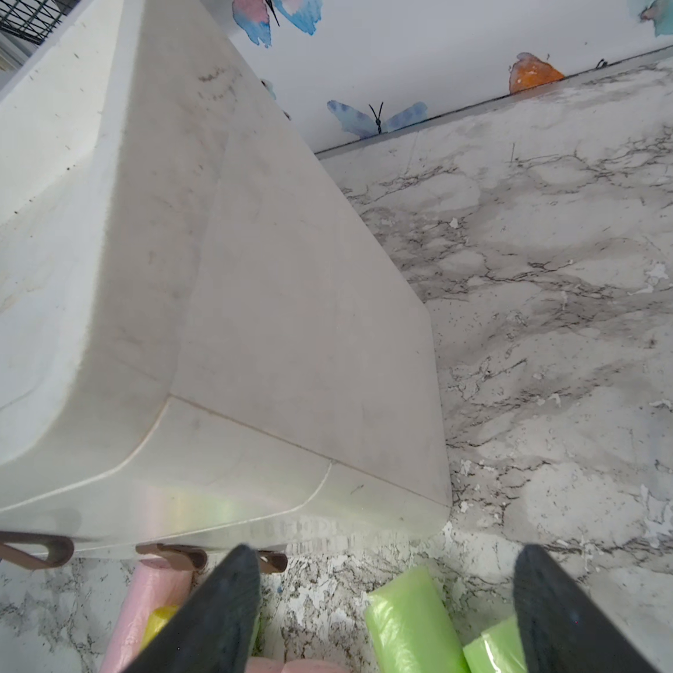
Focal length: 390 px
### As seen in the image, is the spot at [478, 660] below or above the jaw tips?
below

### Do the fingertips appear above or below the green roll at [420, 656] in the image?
above

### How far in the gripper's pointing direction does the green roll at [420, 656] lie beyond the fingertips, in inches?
2.4 inches

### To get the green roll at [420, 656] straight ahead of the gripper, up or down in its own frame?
down

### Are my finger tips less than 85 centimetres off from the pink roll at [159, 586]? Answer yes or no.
yes

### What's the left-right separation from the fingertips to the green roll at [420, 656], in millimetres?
24 millimetres right

